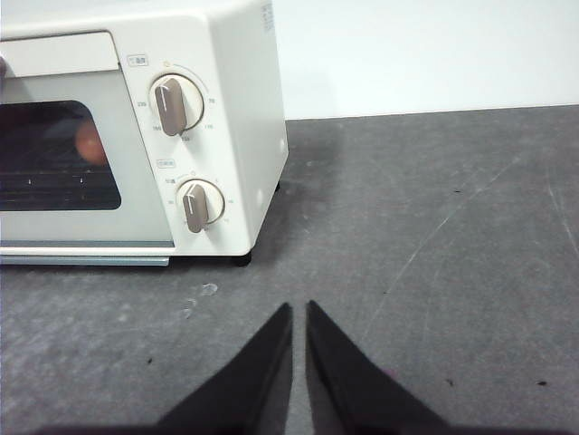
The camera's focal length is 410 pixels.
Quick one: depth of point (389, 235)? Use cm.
38.5 centimeters
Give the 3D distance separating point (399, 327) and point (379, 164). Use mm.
280 millimeters
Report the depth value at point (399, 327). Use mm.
287 millimeters
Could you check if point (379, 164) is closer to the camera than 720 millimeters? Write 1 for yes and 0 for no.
1
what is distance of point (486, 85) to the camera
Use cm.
64.9 centimeters
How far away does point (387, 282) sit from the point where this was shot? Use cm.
32.9 centimeters
